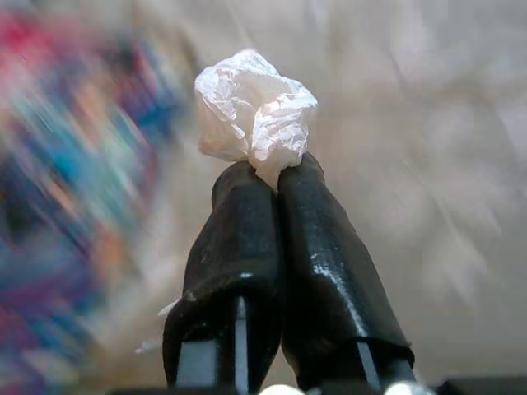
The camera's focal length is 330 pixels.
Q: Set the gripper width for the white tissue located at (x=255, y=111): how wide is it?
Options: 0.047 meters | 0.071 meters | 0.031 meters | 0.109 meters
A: 0.031 meters
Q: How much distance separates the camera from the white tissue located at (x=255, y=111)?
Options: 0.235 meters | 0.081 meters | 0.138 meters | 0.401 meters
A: 0.081 meters
